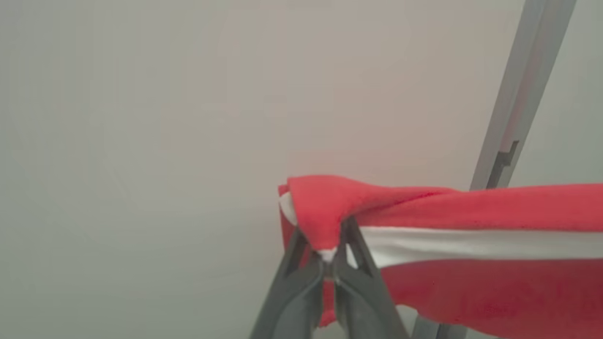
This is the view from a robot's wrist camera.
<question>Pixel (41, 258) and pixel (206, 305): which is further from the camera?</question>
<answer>pixel (206, 305)</answer>
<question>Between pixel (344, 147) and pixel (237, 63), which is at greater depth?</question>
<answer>pixel (344, 147)</answer>
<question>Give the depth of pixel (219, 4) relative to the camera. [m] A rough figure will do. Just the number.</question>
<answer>0.26</answer>
